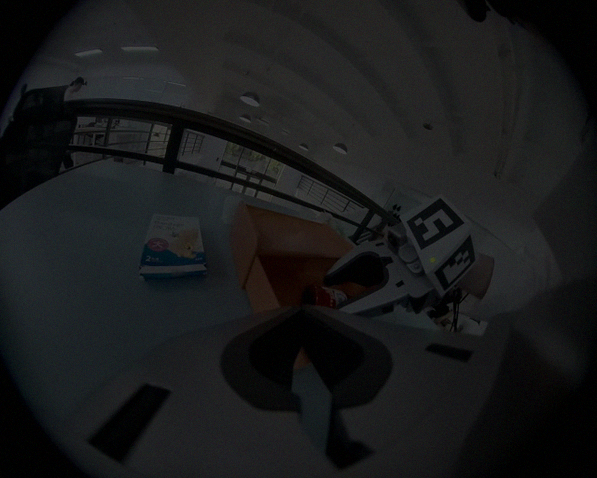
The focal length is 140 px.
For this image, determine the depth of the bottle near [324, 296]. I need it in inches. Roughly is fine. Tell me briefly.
7 inches.

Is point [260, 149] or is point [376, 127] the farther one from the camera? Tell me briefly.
It's point [376, 127].

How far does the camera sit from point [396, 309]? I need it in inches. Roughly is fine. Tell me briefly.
Somewhere near 12 inches.

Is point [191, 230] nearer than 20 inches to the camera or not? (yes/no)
yes

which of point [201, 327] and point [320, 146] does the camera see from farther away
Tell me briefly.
point [320, 146]

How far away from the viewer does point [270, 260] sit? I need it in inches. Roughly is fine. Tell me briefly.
Roughly 8 inches from the viewpoint.

